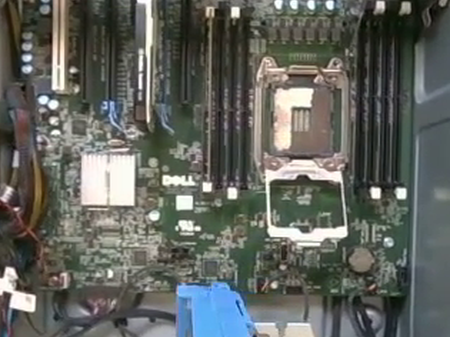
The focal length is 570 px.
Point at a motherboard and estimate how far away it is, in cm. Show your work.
Position in the image: (222, 83)
Opposite edges: (36, 101), (410, 110)
Apparent size = √((410 − 36)² + (110 − 101)²) = 374 px
True size ≈ 31.0 cm
Depth = focal length × true size / apparent size = 570 × 31.0 / 374 = 47.2 cm
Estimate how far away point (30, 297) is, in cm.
43.8
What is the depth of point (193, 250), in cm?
47.7
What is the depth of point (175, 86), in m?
0.469
